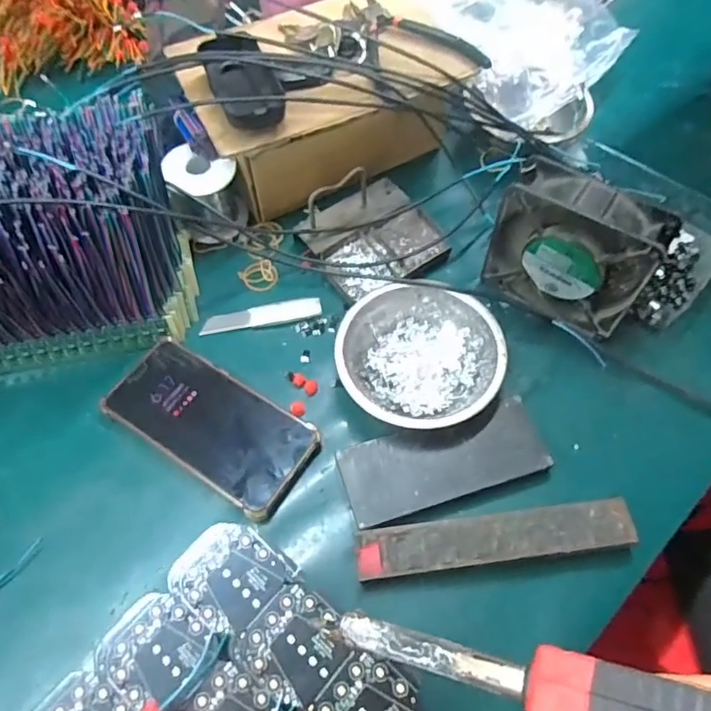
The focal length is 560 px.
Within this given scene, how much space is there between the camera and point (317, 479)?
0.421 meters

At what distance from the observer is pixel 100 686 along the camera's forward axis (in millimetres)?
309

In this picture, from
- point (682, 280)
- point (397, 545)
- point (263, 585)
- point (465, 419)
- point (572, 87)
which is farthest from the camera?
point (572, 87)

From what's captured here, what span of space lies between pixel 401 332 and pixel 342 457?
0.125 m

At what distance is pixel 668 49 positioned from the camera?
0.706 meters

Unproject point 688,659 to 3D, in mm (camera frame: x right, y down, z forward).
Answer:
(337, 308, 568)

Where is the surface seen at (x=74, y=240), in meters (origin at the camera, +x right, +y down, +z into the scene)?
(-0.205, -0.084, 0.410)

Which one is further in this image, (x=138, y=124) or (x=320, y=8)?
(x=320, y=8)

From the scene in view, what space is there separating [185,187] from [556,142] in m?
0.352

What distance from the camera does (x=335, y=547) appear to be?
396mm

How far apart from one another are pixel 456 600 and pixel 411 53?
1.509ft

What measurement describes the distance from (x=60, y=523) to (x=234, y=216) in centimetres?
30.6

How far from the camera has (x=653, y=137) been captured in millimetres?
577

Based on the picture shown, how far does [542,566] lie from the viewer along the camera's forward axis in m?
0.387

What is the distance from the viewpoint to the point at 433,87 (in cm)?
49.4

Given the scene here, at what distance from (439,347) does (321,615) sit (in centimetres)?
22.8

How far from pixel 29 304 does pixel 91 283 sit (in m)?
0.049

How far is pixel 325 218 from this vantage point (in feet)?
1.689

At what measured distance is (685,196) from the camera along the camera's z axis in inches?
21.00

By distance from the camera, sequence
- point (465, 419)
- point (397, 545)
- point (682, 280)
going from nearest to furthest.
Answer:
point (397, 545) → point (465, 419) → point (682, 280)

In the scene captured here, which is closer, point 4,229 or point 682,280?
point 4,229

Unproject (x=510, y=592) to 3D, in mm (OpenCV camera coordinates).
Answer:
(104, 160, 378)

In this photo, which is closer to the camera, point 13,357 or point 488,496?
point 488,496
